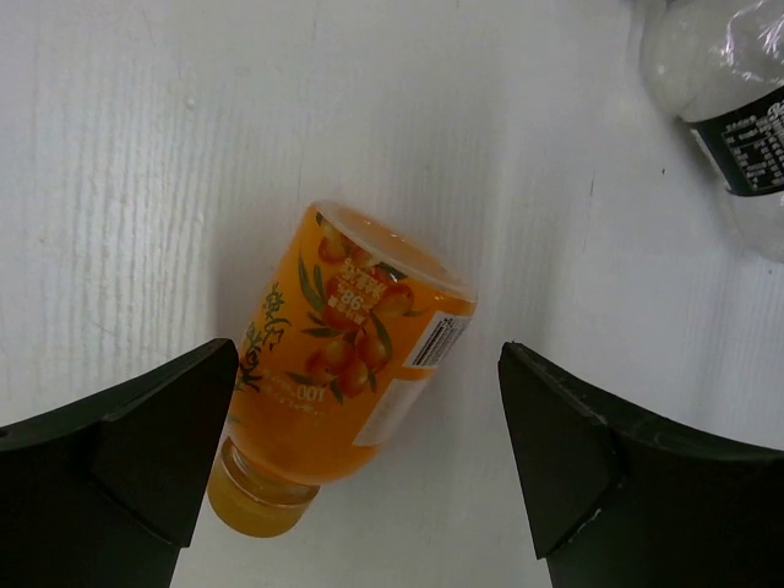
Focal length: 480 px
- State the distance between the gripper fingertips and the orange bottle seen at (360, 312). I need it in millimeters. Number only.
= 21
